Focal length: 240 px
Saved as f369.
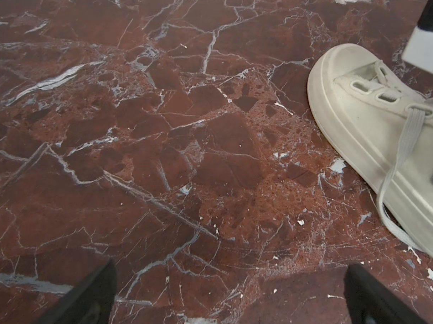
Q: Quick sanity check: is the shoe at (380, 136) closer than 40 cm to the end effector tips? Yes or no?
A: yes
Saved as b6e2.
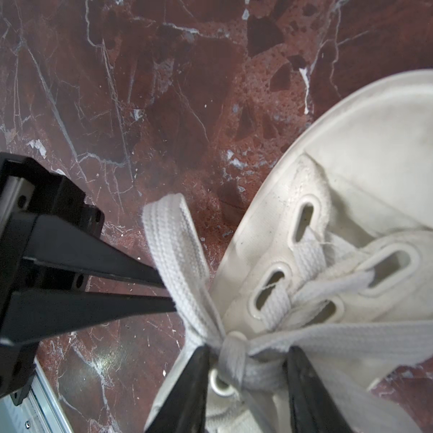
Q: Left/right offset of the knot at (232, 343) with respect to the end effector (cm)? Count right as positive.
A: -0.4
